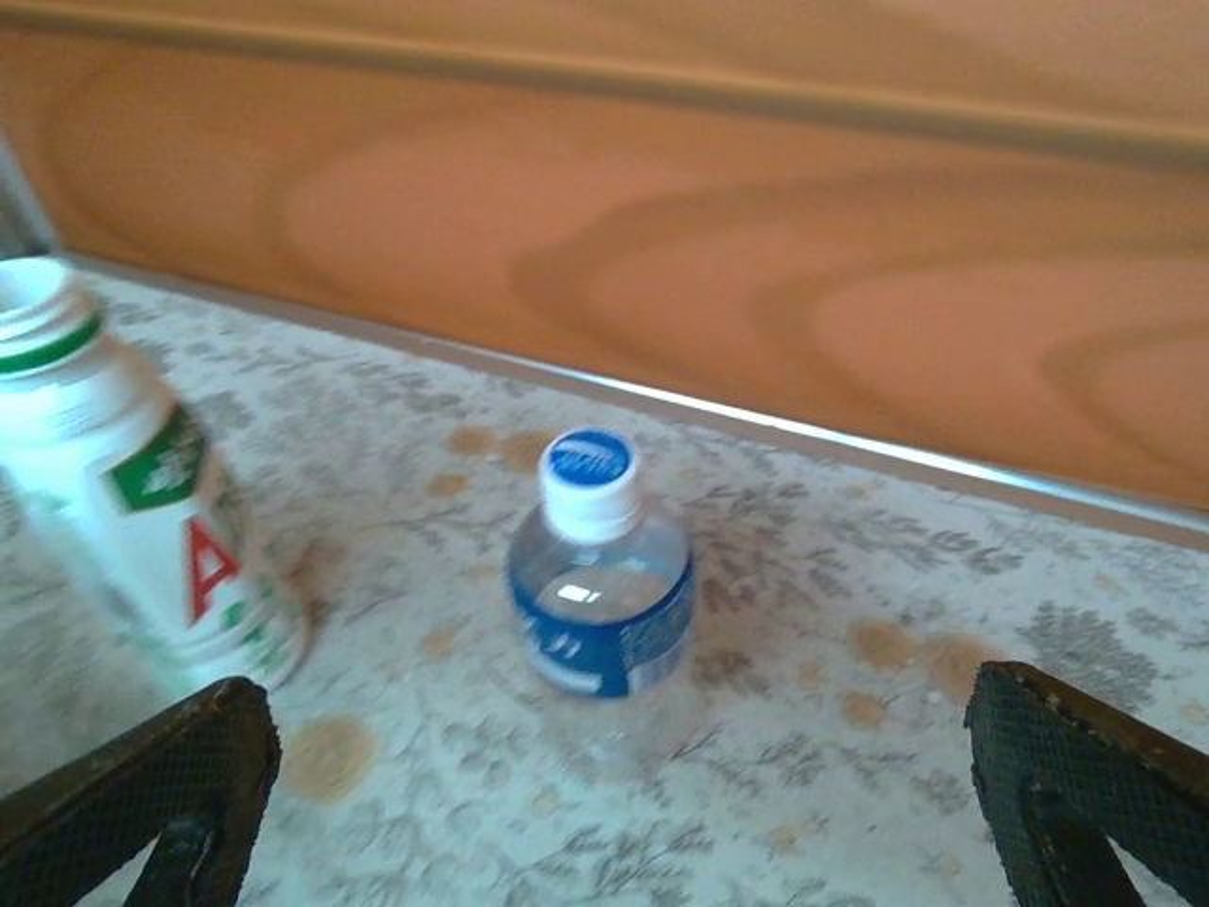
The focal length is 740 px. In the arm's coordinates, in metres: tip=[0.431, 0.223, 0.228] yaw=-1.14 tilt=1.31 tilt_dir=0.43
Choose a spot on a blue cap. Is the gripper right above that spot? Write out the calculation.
Blue cap: pixel (590, 473)
Going straight down, the gripper lands: below the image
Gap right in the image ≈ -0.008 m
Gap up in the image ≈ 0.105 m
Image right, in the arm's axes = (cos(yaw), sin(yaw)) = (cos(-1.14), sin(-1.14)) = (0.418, -0.909)
Image up, in the arm's axes = (-sin(yaw), cos(yaw)) = (0.909, 0.418)
Move = gap right × image right + gap up × image up = -0.008 × (0.418, -0.909) + 0.105 × (0.909, 0.418) = (0.092, 0.051) m
Goal = tip + move = (0.431, 0.223) + (0.092, 0.051) = (0.523, 0.274) m
Distance to move = √(0.092² + 0.051²) = 0.105 m
Lined up (within 0.02 m)? 0.105 ≥ 0.02, so no
